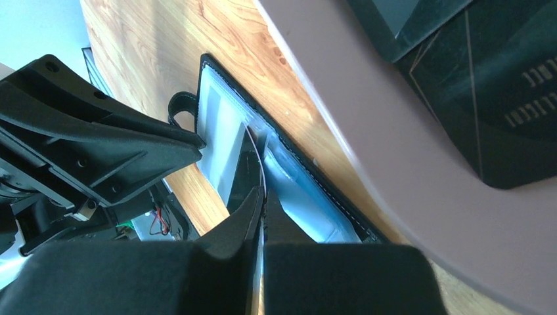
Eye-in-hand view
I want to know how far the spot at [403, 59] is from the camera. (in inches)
about 2.9 in

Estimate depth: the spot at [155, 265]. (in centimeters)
about 3.2 cm

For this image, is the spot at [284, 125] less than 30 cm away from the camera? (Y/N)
Y

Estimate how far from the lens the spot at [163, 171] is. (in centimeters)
about 20.5 cm

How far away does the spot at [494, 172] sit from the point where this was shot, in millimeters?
about 69 mm

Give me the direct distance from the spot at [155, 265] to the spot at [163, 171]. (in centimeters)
about 18.5 cm

